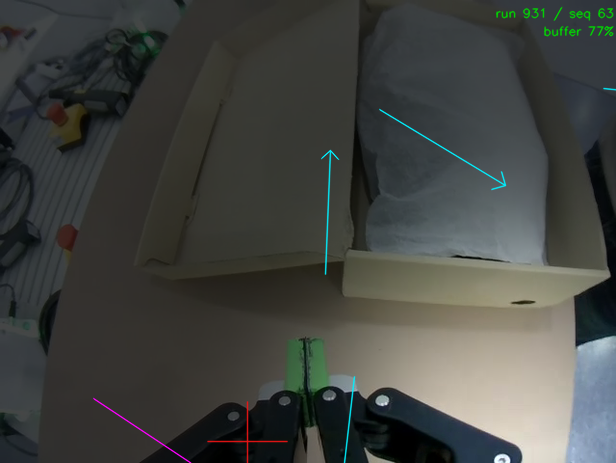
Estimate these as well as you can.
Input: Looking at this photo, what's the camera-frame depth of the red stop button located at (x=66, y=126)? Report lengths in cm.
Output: 59
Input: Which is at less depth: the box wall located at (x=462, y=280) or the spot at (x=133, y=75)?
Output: box wall located at (x=462, y=280)
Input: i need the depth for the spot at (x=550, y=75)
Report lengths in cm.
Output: 27
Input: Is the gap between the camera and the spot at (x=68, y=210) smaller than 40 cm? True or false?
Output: False.
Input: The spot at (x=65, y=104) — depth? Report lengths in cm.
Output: 63
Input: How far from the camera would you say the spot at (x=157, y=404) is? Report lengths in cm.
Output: 30
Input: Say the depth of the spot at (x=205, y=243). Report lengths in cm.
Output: 34
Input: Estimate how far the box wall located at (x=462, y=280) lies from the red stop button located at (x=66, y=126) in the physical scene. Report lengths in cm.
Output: 76
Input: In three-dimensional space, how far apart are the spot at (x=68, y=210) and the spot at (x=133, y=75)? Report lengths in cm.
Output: 33
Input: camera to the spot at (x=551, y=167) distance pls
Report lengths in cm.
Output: 28
